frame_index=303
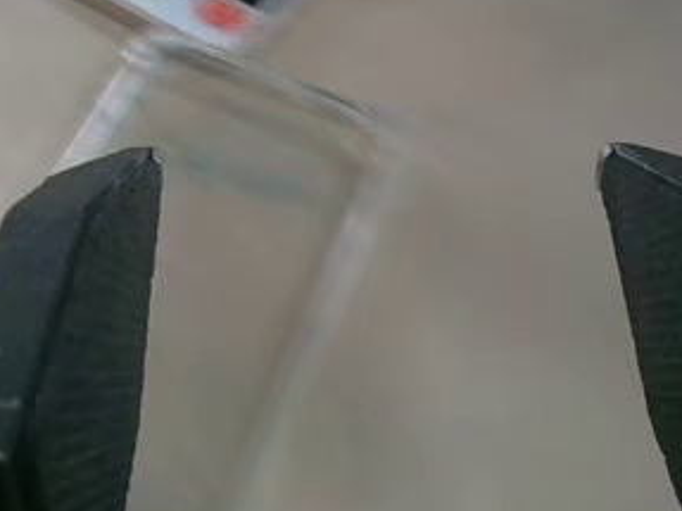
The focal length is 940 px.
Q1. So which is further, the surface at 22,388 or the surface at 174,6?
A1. The surface at 174,6.

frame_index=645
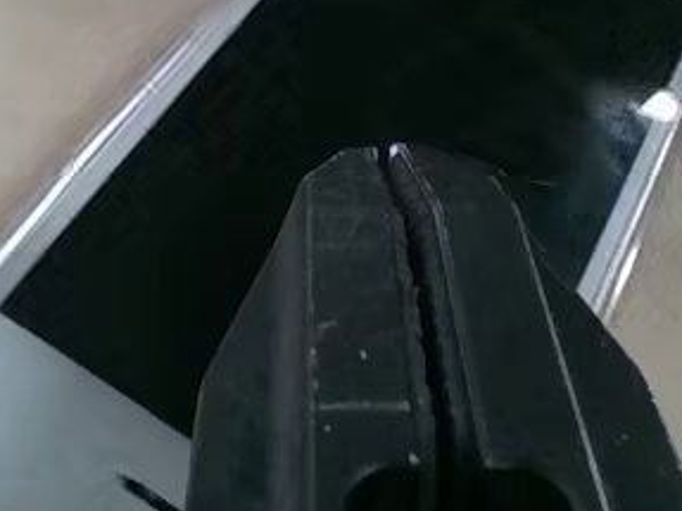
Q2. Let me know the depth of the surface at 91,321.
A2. 3.8 inches.

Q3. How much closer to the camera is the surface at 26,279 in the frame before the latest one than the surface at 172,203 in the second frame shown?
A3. 1.4 inches.

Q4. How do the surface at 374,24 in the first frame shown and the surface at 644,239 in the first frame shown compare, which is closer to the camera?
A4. The surface at 644,239 in the first frame shown.

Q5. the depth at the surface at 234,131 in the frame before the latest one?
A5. 7.4 inches.

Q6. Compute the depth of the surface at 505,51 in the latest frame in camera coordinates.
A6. 4.8 inches.

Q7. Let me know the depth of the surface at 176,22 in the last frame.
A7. 4.6 inches.

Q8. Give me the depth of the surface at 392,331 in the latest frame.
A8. 2.6 inches.

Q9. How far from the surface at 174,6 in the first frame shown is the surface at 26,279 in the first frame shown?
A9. 5.6 inches.

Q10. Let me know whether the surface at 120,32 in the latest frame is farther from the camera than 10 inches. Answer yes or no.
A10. No.

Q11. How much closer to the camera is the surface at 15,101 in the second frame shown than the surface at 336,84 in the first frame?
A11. 3.4 inches.

